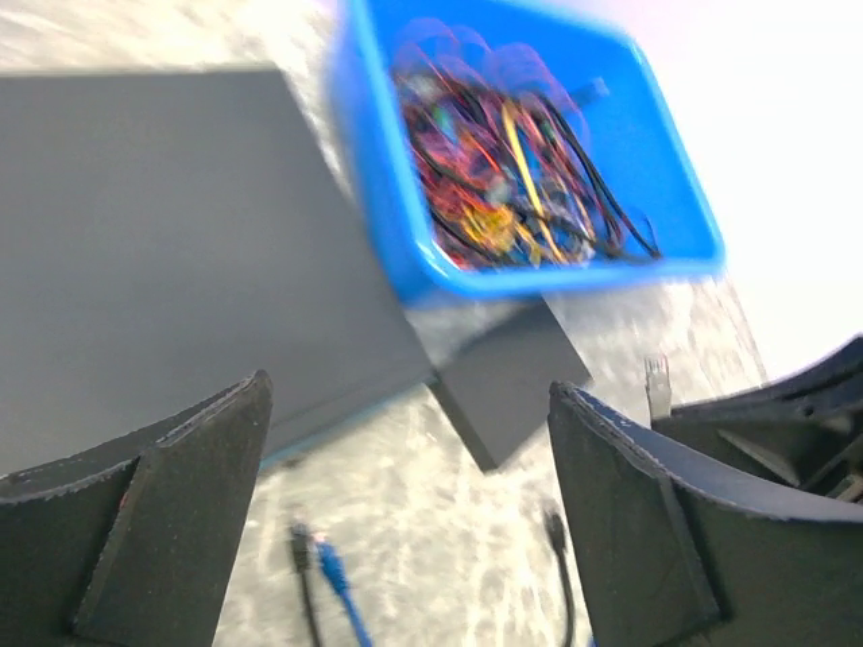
The separation between the fingertips and the blue-booted connector at (331, 562) measures 262 millimeters.
